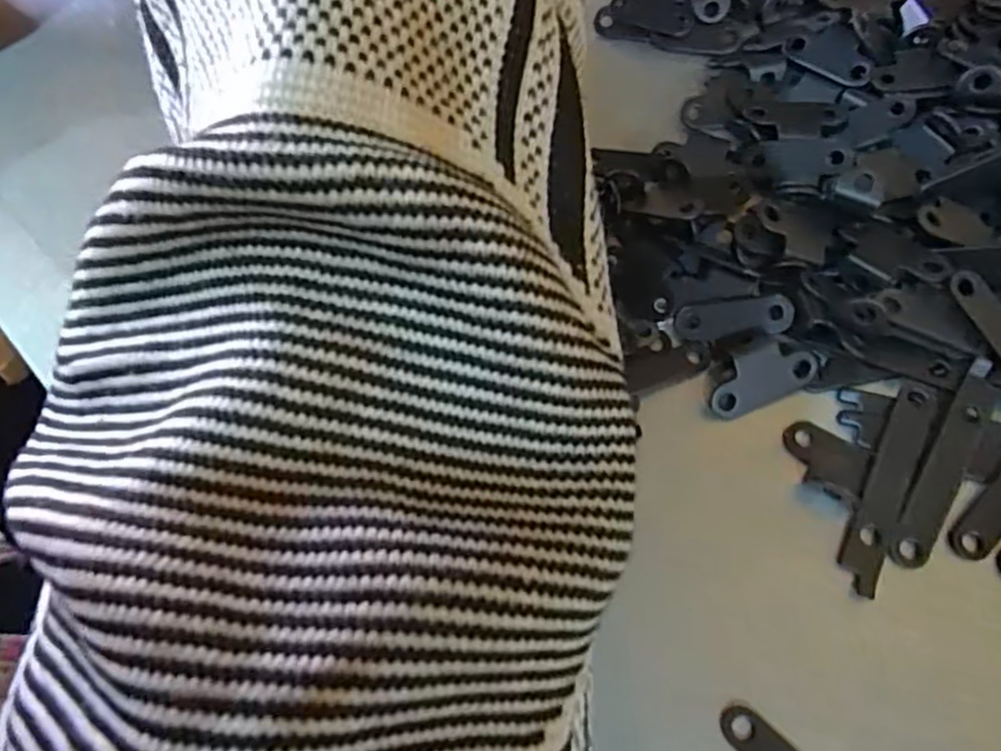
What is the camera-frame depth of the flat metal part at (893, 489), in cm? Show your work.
Opposite edges: (924, 385), (854, 590)
Physical size parallel to the image plane ≈ 5.1 cm
Size in the image = sqrt((924 - 854)^2 + (590 - 385)^2) = 217 px
Focal length ≈ 660 px
Depth = focal length * physical size / size in the image = 660 * 5.1 / 217 = 15.5 cm
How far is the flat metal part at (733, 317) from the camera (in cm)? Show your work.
Opposite edges: (672, 325), (795, 311)
Physical size parallel to the image plane ≈ 3.3 cm
Size in the image = sqrt((795 - 672)^2 + (325 - 311)^2) = 124 px
Depth = focal length * physical size / size in the image = 660 * 3.3 / 124 = 17.6 cm
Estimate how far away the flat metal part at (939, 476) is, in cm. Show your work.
Opposite edges: (984, 360), (892, 559)
Physical size parallel to the image plane ≈ 5.2 cm
Size in the image = sqrt((984 - 892)^2 + (559 - 360)^2) = 219 px
Depth = focal length * physical size / size in the image = 660 * 5.2 / 219 = 15.7 cm
